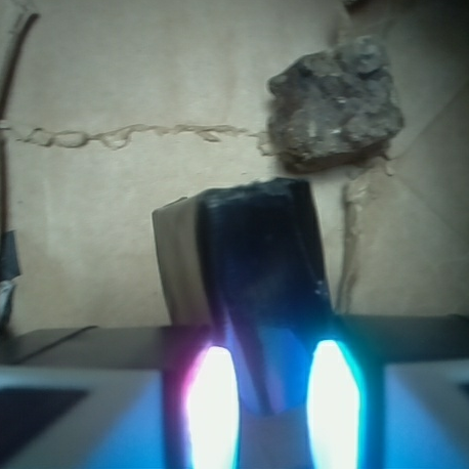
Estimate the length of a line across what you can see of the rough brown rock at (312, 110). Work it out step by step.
Real size ≈ 3.4 cm
Edge pixels: (267, 123), (393, 89)
Size in the image = √((393 − 267)² + (123 − 89)²) = 131 px
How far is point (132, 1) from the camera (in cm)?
10.2
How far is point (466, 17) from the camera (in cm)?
10.0
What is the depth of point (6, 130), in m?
0.10
